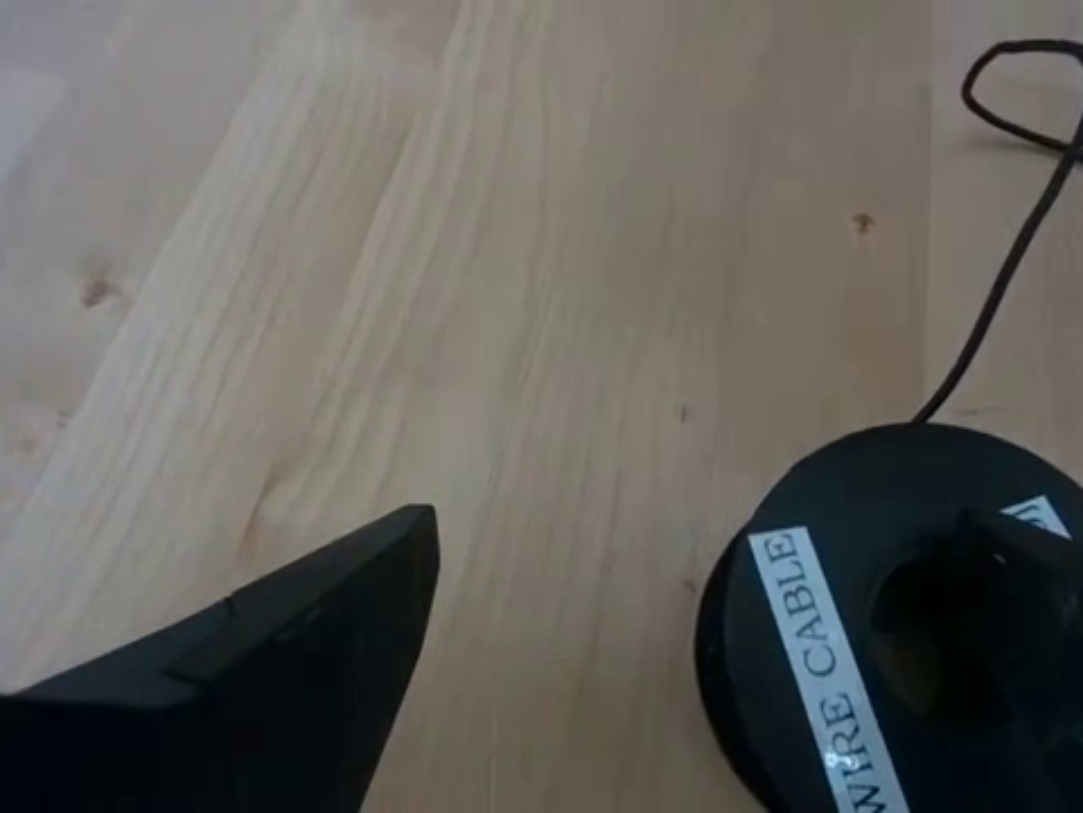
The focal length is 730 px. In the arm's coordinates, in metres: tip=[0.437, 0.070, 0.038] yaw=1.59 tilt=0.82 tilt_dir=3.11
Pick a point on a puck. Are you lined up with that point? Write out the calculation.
Puck: at (912, 622)
Where the gripper would land, going straight down: (678, 589)
Error right in the image ≈ 0.032 m
Error up in the image ≈ -0.012 m
Image right, in the arm's axes = (cos(yaw), sin(yaw)) = (cos(1.59), sin(1.59)) = (-0.019, 1.000)
Image up, in the arm's axes = (-sin(yaw), cos(yaw)) = (-1.000, -0.019)
Move = error right × image right + error up × image up = 0.032 × (-0.019, 1.000) + (-0.012) × (-1.000, -0.019) = (0.011, 0.032) m
Target = tip + move = (0.437, 0.070) + (0.011, 0.032) = (0.448, 0.102) m
Distance to move = √(0.011² + 0.032²) = 0.034 m
Lined up (within 0.02 m)? 0.034 ≥ 0.02, so no
